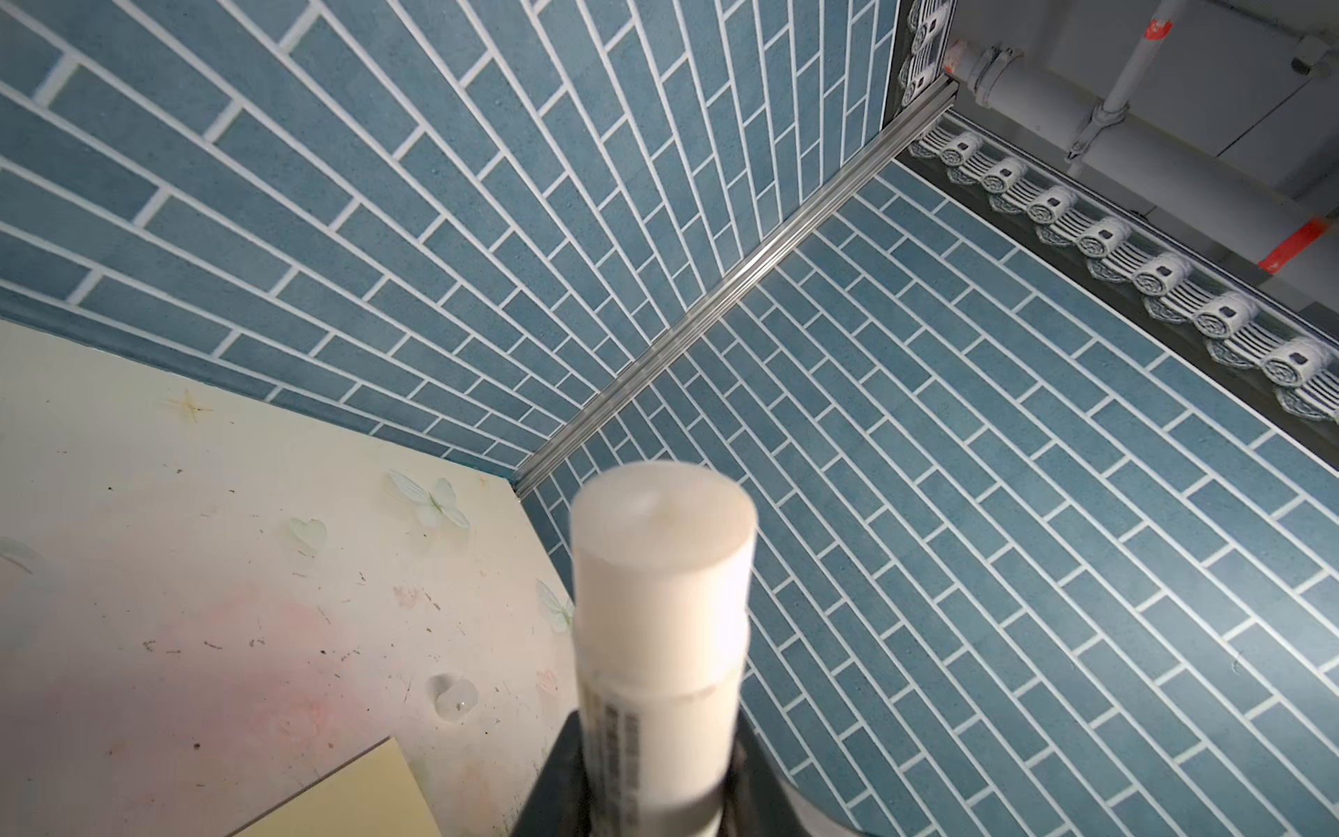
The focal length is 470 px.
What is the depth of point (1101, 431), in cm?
59.7
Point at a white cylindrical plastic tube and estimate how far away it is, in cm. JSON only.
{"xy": [681, 646], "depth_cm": 5.3}
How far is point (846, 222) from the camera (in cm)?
77.7
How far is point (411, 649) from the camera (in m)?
0.428
